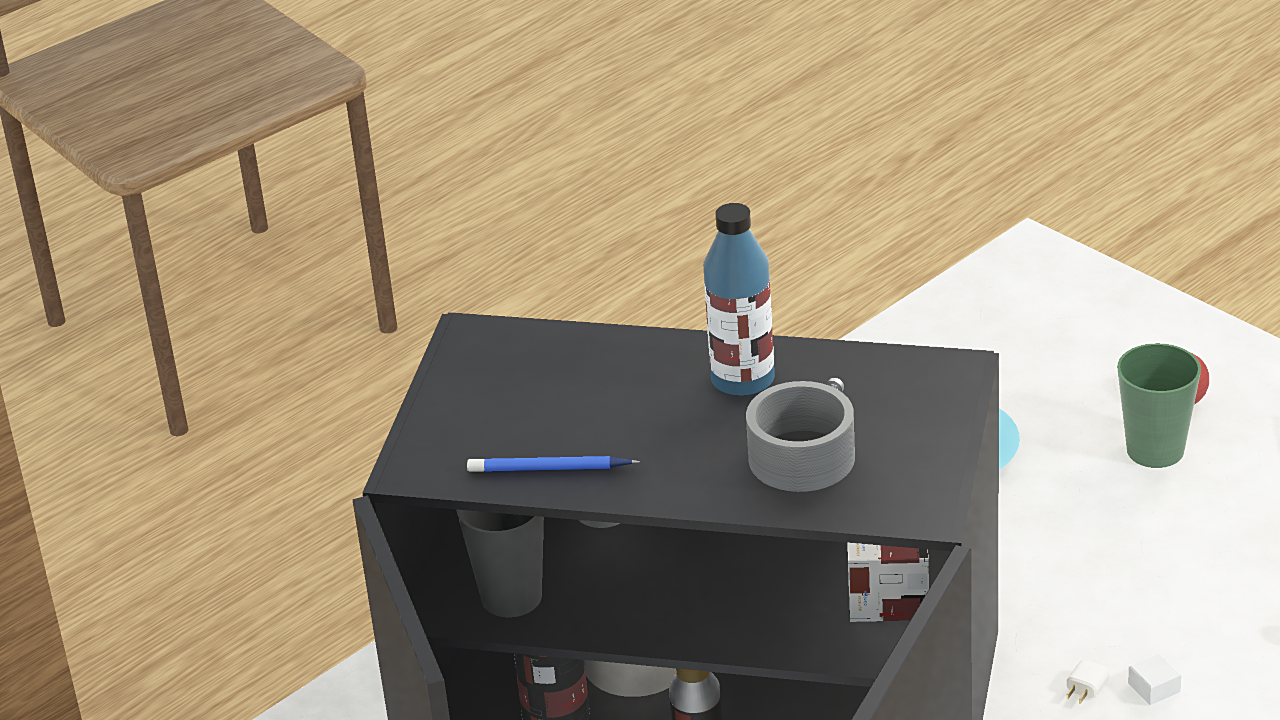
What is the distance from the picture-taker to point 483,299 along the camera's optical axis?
475.5 centimetres

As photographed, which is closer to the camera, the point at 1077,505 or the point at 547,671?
the point at 547,671

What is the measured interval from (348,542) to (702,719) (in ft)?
5.392

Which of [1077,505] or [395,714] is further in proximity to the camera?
[1077,505]

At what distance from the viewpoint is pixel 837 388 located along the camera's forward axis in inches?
104.19

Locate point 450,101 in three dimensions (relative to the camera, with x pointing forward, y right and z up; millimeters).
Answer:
(5240, -329, 448)

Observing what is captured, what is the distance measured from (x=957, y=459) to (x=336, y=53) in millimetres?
2122

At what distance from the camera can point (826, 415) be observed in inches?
102.20

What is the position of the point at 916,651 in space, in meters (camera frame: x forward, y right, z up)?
(2.396, 0.219, -0.231)

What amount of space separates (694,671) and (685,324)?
1993 mm

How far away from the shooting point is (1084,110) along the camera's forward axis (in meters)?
5.077

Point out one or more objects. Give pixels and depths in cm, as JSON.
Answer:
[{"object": "block", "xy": [1154, 679], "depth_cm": 278.1}, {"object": "charger", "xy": [1087, 680], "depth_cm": 279.2}]

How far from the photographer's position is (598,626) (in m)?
2.671

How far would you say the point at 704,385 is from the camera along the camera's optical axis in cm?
267.7

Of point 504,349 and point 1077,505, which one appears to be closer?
point 504,349

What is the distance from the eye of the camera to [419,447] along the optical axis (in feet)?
8.641

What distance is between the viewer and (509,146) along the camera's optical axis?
5.110m

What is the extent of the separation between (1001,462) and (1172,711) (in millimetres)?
379
